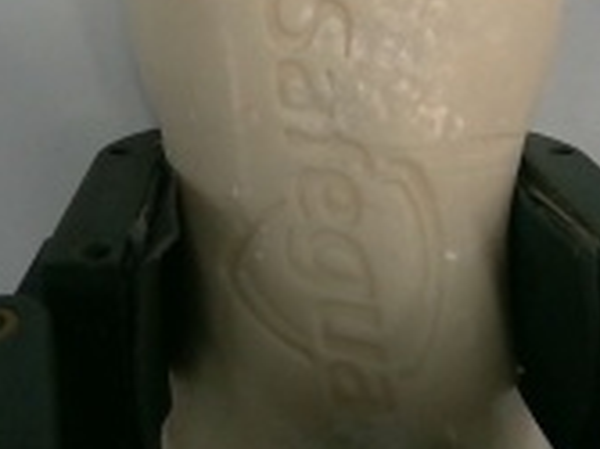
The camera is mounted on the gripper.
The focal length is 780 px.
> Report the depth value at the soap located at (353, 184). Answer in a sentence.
From where the picture was taken, the soap located at (353, 184) is about 0.07m away.
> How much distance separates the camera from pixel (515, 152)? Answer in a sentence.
In this image, the depth of pixel (515, 152) is roughly 0.08m.
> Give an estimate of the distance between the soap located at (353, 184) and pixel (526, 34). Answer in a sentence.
The distance from the soap located at (353, 184) to pixel (526, 34) is 0.02m.
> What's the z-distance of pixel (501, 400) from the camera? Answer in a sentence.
Relative to the camera, pixel (501, 400) sits at a depth of 0.08m.
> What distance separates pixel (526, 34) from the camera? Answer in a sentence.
The camera is separated from pixel (526, 34) by 0.07m.
